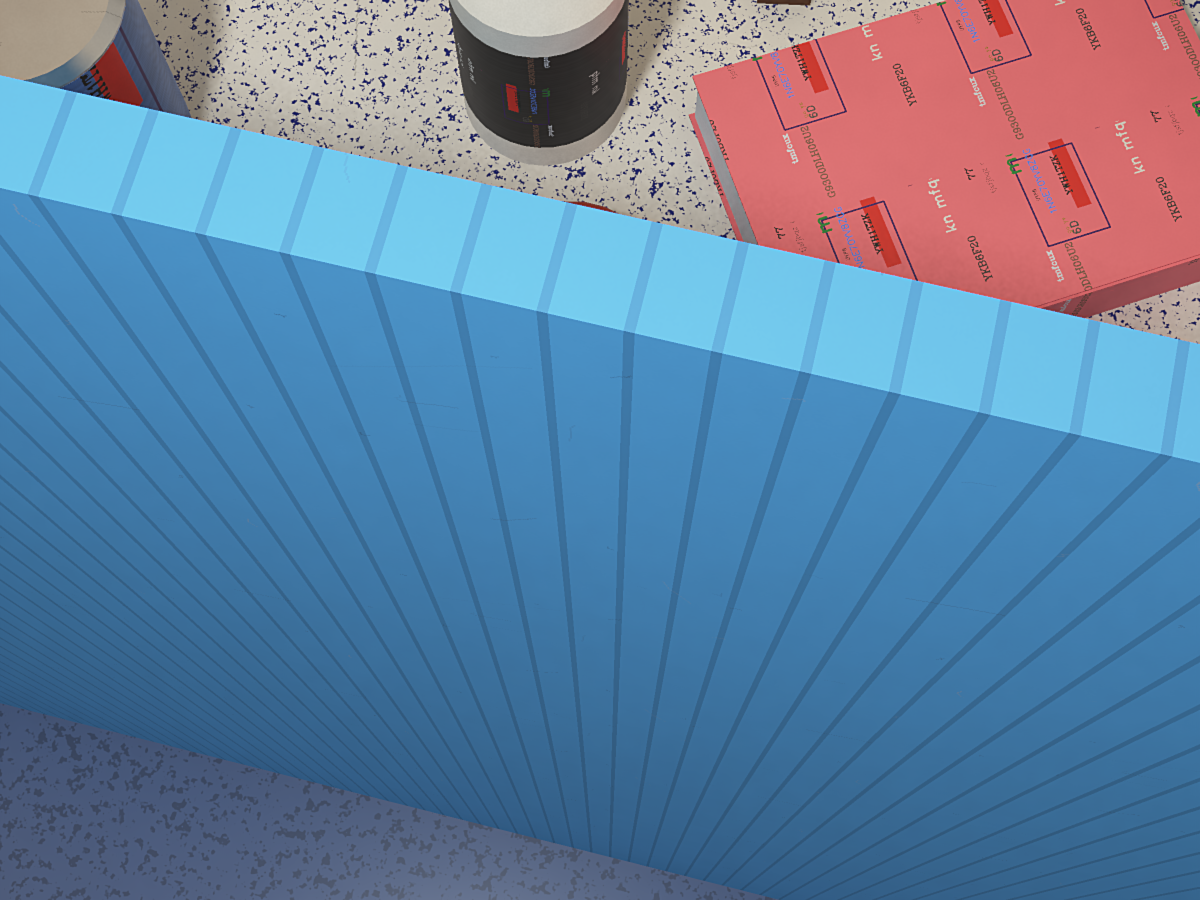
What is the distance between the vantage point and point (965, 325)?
0.284 m

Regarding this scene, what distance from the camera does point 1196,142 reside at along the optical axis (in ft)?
2.121

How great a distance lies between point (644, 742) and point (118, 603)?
0.726 ft

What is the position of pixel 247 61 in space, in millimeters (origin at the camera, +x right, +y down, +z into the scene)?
(-140, -154, 693)

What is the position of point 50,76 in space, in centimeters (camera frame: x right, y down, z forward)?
(-17.9, -12.2, 56.8)

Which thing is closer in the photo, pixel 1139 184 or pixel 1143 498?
pixel 1143 498

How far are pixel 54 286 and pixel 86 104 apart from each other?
0.050m

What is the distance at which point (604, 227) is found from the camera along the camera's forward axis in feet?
0.949

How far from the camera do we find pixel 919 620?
415 mm

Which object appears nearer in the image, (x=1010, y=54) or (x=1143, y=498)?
(x=1143, y=498)

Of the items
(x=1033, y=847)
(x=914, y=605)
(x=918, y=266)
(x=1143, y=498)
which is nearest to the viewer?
(x=1143, y=498)

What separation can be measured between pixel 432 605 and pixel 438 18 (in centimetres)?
26.8

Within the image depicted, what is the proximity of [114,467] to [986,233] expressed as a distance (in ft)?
1.078

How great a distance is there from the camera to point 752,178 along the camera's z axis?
64.3 cm

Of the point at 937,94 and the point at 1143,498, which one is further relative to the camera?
the point at 937,94

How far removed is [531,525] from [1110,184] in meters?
0.323

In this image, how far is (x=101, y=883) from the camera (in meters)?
1.326

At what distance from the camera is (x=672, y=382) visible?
30.1 centimetres

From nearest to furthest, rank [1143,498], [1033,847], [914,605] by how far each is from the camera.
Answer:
[1143,498]
[914,605]
[1033,847]

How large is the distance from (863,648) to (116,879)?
3.319 ft

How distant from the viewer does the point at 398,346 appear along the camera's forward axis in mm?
319

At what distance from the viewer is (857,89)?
654mm

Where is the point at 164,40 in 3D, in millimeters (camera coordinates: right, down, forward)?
(-174, -163, 696)
